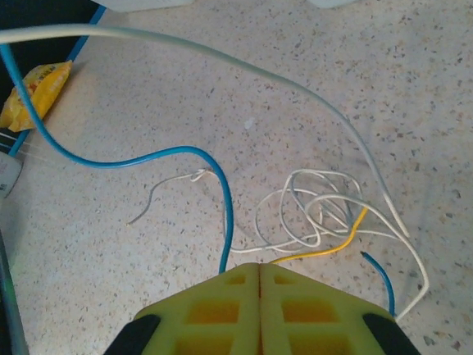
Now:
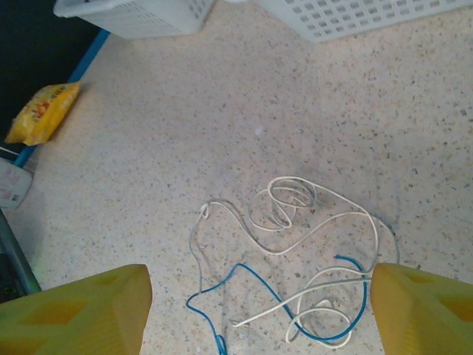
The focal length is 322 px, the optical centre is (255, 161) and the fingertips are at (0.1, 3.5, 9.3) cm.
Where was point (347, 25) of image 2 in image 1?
out of view
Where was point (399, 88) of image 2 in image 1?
[438, 69]
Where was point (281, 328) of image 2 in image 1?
out of view
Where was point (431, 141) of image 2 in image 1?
out of view
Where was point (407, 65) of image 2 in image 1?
[451, 36]
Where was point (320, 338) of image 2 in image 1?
out of view
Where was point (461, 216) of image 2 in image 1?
out of view
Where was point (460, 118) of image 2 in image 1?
out of view
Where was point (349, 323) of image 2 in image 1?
out of view
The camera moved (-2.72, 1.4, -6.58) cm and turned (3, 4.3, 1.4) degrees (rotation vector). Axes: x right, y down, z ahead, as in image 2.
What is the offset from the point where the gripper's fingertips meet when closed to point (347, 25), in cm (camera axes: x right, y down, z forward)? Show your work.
Same point in image 1: out of view, so can't triangulate
Depth by eye ~ 27.2 cm
Right of the camera ~ 7.9 cm
Down from the camera ~ -11.6 cm
Offset = (right, down, depth) - fingertips = (7.9, -11.6, 27.2) - (0.1, 3.5, 9.3) = (7.8, -15.1, 17.9) cm
Between the fingers? no
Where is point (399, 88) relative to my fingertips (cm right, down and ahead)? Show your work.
Same point in image 1: (438, 69)
Lens distortion: small
Corrected for the turn = (438, 69) rotated by (-3, -4.3, -1.4) degrees = (403, 86)
Parallax in x = 403 - 399 = 4 px, too small to triangulate
Depth by eye ~ 24.9 cm
Right of the camera ~ 11.3 cm
Down from the camera ~ -5.7 cm
Offset = (right, down, depth) - fingertips = (11.3, -5.7, 24.9) - (0.1, 3.5, 9.3) = (11.2, -9.2, 15.6) cm
Between the fingers? no
